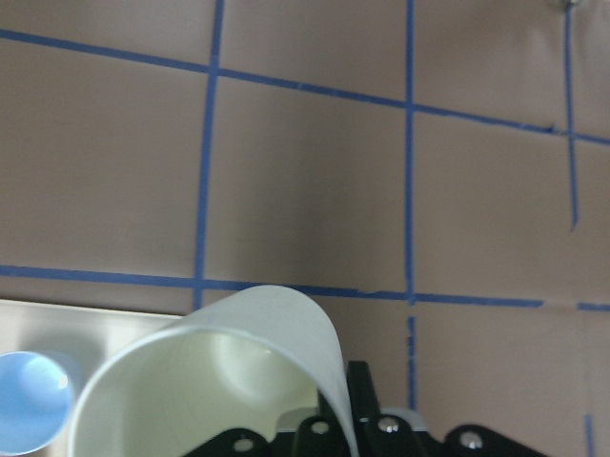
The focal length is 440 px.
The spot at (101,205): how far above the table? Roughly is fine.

It's 0 cm up.

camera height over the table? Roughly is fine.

The camera is at 46 cm.

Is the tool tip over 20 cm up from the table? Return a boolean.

True

